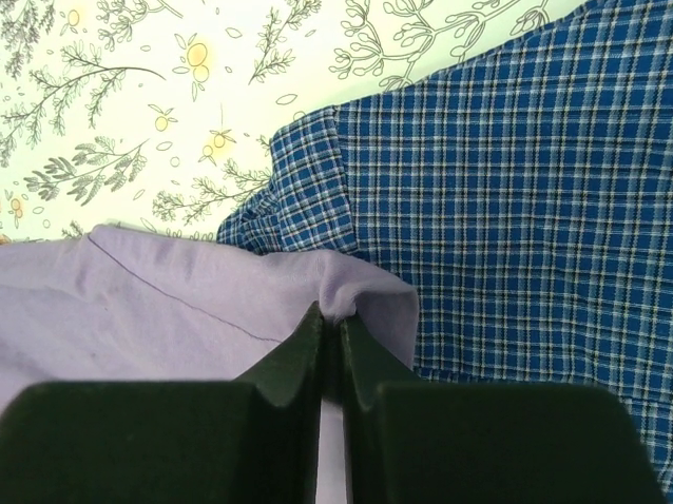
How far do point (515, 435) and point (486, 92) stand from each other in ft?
0.431

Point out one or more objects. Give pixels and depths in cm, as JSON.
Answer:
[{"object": "blue checked t-shirt", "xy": [505, 189], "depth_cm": 14.1}]

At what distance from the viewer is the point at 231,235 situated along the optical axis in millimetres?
213

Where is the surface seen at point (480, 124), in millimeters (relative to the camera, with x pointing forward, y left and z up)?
(140, -49, 43)

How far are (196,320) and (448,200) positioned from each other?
146mm

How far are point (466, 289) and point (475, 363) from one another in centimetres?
2.8

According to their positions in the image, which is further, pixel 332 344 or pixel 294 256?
pixel 294 256

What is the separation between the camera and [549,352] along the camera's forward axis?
145mm

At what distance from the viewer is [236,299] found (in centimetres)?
19.8

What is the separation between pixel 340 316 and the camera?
13.1cm

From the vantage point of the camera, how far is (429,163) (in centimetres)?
14.5

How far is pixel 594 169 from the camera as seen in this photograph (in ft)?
0.428

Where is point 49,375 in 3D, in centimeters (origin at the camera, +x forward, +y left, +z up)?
(28.3, 19.9, -8.6)

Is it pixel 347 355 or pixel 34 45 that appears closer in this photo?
pixel 347 355

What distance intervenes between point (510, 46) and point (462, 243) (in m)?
0.067

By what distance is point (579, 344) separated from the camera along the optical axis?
0.143 m

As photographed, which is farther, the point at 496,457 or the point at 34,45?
the point at 34,45

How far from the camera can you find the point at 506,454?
3.0 cm
